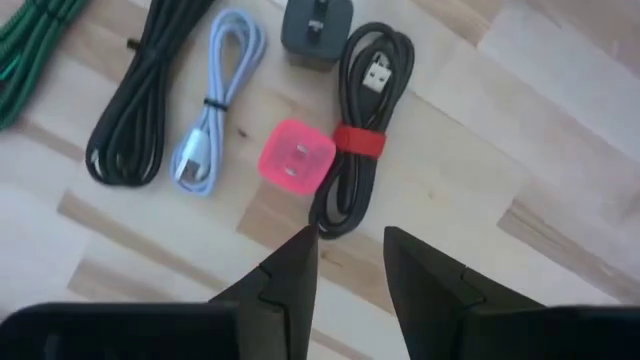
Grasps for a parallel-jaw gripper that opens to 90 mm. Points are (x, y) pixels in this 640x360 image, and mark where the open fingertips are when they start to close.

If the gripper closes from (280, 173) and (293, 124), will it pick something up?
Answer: No

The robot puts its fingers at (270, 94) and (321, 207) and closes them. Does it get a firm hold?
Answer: Yes

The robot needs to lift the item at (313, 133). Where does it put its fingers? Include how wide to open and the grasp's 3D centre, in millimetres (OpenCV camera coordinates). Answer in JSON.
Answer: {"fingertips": [[253, 129], [337, 174]], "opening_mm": 56, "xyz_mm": [-15, -17, 192]}

